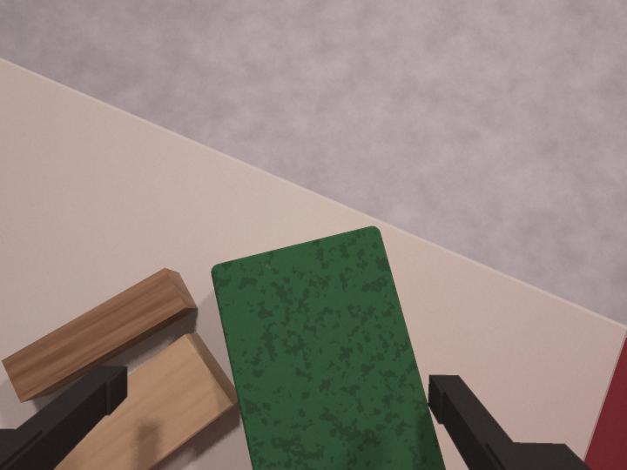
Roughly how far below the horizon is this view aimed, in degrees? 80
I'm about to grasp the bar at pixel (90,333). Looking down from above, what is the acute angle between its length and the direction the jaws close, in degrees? 32
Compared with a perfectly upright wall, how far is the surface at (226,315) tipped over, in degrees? 88
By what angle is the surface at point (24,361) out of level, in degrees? 0
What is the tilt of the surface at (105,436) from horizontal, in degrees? 0
